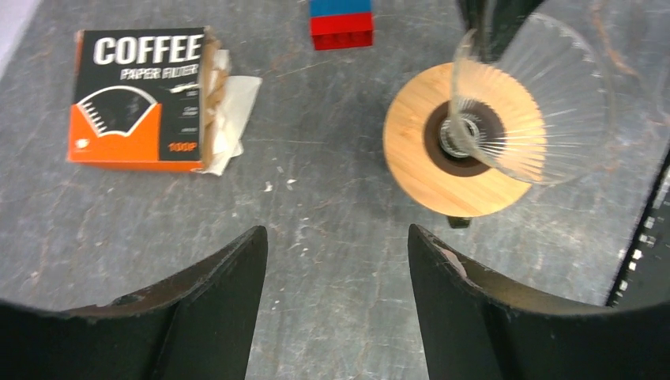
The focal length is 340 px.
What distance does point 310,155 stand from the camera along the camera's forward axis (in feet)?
1.186

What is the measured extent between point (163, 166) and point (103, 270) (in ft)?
0.477

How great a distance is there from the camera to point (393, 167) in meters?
0.258

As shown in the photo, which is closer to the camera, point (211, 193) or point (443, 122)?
point (443, 122)

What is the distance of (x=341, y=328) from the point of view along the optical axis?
13.48 inches

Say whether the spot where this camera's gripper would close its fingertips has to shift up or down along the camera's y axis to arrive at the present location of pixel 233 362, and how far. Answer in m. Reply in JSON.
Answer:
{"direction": "down", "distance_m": 0.033}

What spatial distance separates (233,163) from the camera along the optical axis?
367 mm

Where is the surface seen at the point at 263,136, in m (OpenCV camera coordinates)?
(-0.083, -0.058, 0.367)

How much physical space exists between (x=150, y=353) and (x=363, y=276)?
0.299 metres

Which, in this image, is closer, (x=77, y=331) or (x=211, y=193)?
(x=77, y=331)

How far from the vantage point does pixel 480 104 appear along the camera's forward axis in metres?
0.233

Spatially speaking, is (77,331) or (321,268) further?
(321,268)

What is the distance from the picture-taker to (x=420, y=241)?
0.124m

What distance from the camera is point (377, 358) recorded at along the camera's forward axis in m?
0.337

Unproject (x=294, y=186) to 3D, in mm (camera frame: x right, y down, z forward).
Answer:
(-48, -5, 360)

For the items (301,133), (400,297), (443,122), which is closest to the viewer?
(443,122)

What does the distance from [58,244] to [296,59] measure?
33.1cm

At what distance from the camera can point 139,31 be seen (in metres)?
0.332

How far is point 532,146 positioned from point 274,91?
0.263 metres

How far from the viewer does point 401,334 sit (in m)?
0.338

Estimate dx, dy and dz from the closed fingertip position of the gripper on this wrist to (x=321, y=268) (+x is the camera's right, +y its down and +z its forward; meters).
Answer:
(-0.017, 0.061, 0.200)

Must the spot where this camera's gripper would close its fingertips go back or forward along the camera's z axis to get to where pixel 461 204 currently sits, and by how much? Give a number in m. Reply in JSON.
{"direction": "forward", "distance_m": 0.102}

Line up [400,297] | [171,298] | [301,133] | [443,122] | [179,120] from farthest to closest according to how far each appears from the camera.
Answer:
1. [301,133]
2. [400,297]
3. [179,120]
4. [443,122]
5. [171,298]

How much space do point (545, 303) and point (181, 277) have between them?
0.284ft

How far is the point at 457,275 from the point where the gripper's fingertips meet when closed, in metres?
0.068

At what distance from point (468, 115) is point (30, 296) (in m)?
0.478

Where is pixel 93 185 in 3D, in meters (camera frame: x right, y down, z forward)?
(-0.274, -0.006, 0.376)
